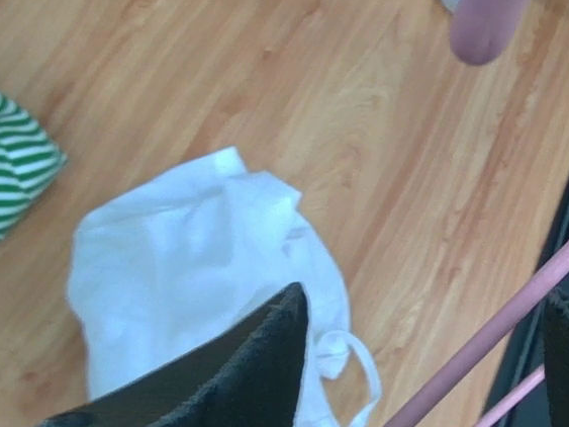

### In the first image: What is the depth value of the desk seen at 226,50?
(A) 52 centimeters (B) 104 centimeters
(A)

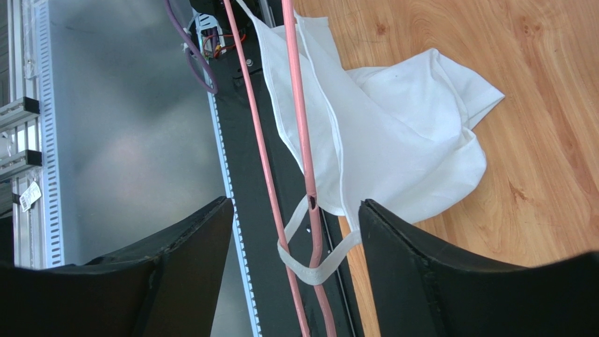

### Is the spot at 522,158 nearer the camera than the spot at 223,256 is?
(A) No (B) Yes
(A)

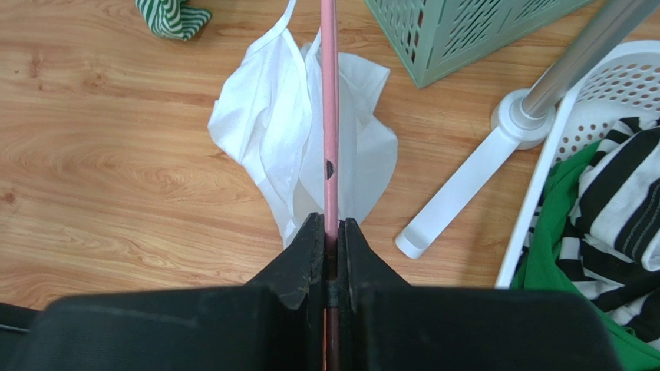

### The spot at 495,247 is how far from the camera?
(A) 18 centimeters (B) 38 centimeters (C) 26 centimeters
(B)

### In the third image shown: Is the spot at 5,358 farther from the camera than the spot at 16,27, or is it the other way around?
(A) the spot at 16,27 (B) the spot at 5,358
(A)

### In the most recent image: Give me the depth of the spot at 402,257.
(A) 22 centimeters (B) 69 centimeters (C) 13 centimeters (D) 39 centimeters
(D)

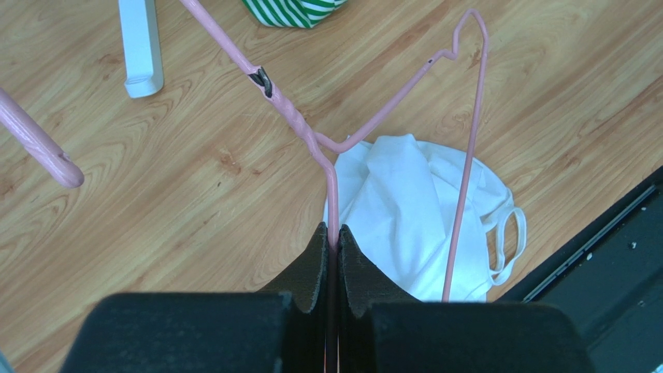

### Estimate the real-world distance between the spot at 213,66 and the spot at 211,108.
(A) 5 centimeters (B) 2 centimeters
(A)

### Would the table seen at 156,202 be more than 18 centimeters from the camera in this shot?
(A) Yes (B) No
(A)

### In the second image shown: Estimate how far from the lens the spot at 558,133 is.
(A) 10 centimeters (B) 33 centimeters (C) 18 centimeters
(B)

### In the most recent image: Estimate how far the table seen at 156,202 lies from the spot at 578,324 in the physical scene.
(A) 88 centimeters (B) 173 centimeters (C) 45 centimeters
(C)

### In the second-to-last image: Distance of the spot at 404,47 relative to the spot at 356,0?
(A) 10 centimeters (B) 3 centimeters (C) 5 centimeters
(A)

